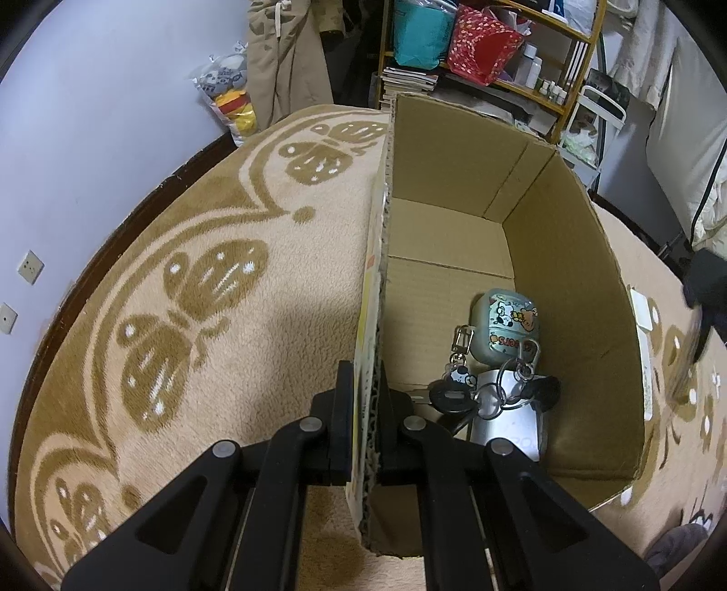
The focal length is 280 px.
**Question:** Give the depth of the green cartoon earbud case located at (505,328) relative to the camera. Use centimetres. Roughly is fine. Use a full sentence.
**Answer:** In camera coordinates, the green cartoon earbud case located at (505,328) has a depth of 18 centimetres.

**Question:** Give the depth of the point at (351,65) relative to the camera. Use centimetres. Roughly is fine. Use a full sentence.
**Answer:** In camera coordinates, the point at (351,65) has a depth of 82 centimetres.

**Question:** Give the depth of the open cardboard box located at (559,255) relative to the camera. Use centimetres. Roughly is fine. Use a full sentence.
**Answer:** In camera coordinates, the open cardboard box located at (559,255) has a depth of 17 centimetres.

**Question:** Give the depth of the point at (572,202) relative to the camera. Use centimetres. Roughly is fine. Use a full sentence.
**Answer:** In camera coordinates, the point at (572,202) has a depth of 15 centimetres.

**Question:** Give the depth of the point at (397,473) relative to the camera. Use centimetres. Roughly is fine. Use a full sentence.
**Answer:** In camera coordinates, the point at (397,473) has a depth of 6 centimetres.

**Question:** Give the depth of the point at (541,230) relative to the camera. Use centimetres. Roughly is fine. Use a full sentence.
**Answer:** In camera coordinates, the point at (541,230) has a depth of 19 centimetres.

